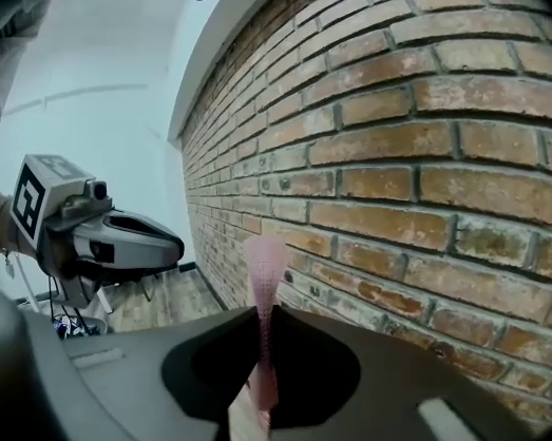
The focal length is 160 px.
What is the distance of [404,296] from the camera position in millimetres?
193

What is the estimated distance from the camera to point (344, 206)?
0.263 metres

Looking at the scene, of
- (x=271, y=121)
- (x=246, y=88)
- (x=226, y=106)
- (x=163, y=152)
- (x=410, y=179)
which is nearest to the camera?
(x=410, y=179)

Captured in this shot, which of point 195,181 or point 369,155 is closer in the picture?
point 369,155

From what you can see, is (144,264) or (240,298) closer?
(144,264)

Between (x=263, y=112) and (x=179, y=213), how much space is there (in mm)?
1541

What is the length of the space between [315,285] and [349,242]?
139 millimetres

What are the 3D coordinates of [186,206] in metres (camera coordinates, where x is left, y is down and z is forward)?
(0.962, -0.162, 1.564)

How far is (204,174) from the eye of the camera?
875mm

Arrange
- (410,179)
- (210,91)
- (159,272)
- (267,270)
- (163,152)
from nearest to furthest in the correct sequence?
(267,270) → (410,179) → (210,91) → (163,152) → (159,272)

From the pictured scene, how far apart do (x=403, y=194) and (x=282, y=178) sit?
0.252m

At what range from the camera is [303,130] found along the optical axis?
0.986 ft

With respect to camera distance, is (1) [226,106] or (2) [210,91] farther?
(2) [210,91]

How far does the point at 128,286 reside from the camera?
120.4 centimetres

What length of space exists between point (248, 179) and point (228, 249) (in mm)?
388

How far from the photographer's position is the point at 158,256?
0.124 metres

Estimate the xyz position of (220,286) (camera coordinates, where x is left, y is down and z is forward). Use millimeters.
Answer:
(384, 454, 1002)

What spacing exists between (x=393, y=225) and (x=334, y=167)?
136 millimetres

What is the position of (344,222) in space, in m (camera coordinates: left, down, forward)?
(-0.120, 0.002, 0.267)

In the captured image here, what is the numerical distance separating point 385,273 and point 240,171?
0.497 metres

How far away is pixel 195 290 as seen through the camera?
126.8cm

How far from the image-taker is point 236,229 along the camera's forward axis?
24.13 inches

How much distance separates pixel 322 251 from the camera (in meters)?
0.312
